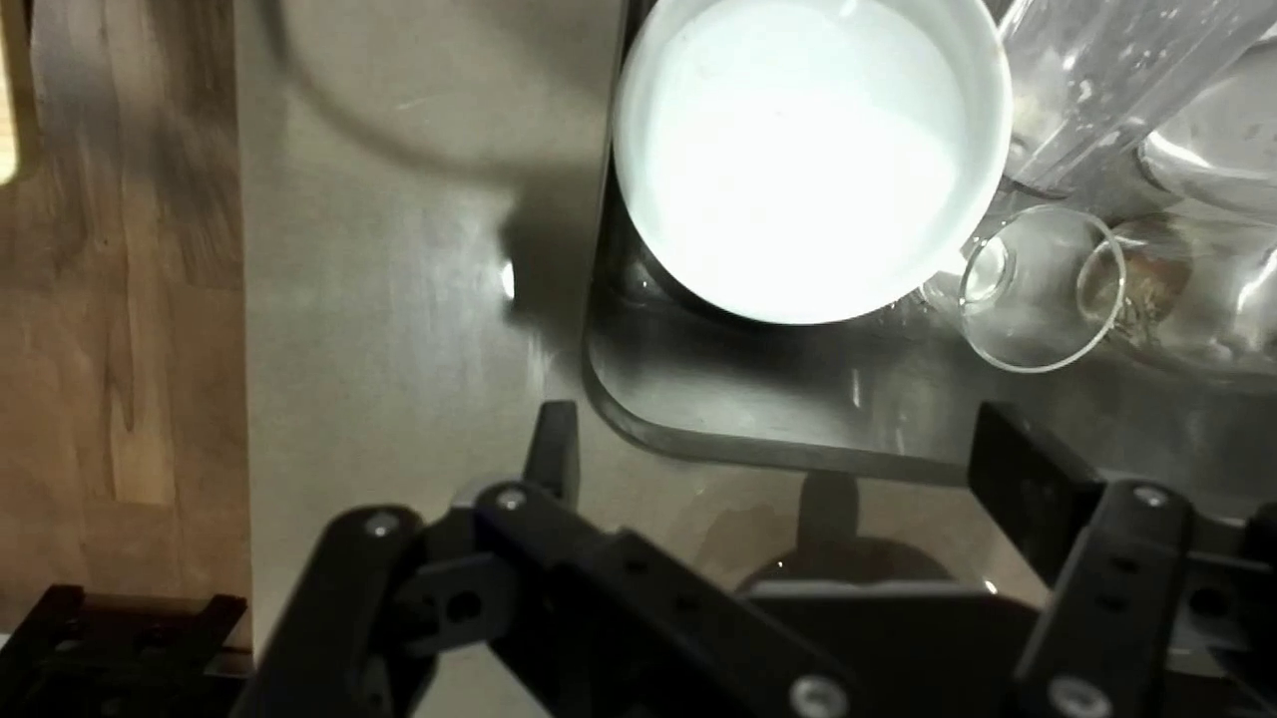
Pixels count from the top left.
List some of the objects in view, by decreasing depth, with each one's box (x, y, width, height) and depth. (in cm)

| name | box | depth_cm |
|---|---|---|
| clear drinking glass | [921, 205, 205, 168] | 39.7 |
| clear drinking glass | [1108, 214, 169, 174] | 37.6 |
| clear drinking glass | [1138, 40, 139, 182] | 33.4 |
| metal tray | [585, 158, 692, 357] | 33.2 |
| white bowl | [614, 0, 398, 324] | 31.2 |
| clear drinking glass | [1001, 0, 276, 196] | 29.4 |

